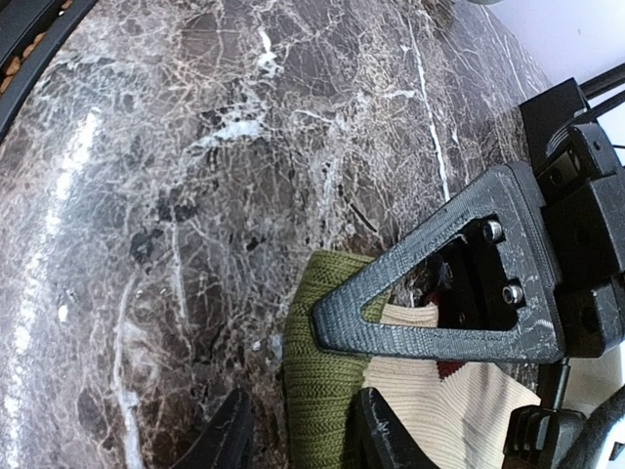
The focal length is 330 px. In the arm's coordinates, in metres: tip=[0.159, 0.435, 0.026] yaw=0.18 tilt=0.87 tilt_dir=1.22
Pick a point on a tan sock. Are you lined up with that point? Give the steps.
Tan sock: pixel (456, 415)
Going straight down, the gripper lands at: (296, 402)
Offset right in the image ≈ 0.097 m
Offset up in the image ≈ -0.026 m
Image right, in the arm's axes = (cos(yaw), sin(yaw)) = (cos(0.18), sin(0.18)) = (0.984, 0.179)
Image up, in the arm's axes = (-sin(yaw), cos(yaw)) = (-0.179, 0.984)
Move = offset right × image right + offset up × image up = 0.097 × (0.984, 0.179) + (-0.026) × (-0.179, 0.984) = (0.100, -0.008) m
Target = tip + move = (0.159, 0.435) + (0.100, -0.008) = (0.259, 0.427) m
Distance to move = √(0.100² + (-0.008)²) = 0.100 m
Lined up (within 0.02 m)? 0.100 ≥ 0.02, so no
